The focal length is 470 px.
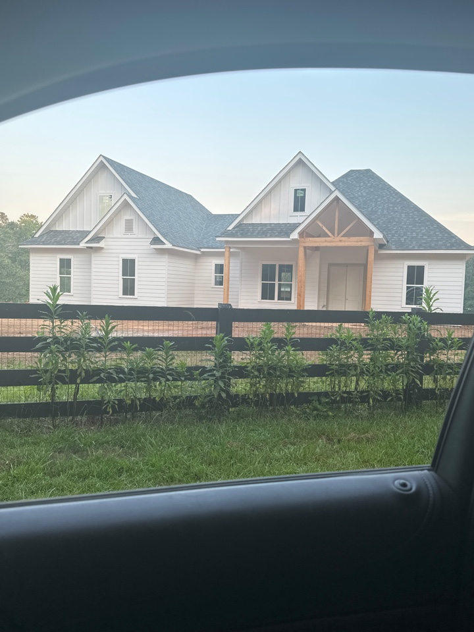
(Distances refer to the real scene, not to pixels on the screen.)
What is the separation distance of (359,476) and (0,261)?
31.8 feet

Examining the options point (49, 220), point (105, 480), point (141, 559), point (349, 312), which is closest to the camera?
point (141, 559)

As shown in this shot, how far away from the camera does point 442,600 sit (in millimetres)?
1033

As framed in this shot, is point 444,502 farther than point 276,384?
No

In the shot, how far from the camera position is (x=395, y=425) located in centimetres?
340

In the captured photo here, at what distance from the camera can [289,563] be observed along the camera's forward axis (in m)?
1.00

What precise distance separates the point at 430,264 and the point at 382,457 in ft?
27.5

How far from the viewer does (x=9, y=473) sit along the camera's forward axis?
97.3 inches

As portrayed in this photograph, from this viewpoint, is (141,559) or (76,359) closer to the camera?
(141,559)

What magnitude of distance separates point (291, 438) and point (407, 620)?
2.10 metres

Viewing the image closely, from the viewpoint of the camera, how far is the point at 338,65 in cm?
111

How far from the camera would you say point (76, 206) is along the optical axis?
429 inches

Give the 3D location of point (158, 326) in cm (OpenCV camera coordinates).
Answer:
(-62, 9, 377)

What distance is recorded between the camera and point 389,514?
1075 mm

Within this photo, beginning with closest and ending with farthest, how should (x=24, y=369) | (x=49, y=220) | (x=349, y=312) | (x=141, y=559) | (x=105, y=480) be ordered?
(x=141, y=559) < (x=105, y=480) < (x=24, y=369) < (x=349, y=312) < (x=49, y=220)

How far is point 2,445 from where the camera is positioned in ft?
9.38

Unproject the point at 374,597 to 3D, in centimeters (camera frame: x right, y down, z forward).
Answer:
(30, 61, 102)

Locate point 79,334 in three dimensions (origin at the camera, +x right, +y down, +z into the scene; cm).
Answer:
(-110, 13, 330)

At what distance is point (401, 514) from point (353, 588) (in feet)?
0.63

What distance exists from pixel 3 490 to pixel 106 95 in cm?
199

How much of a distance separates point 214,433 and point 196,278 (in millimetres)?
8676

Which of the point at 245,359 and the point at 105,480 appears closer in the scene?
the point at 105,480

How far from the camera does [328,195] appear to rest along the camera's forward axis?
33.3 ft
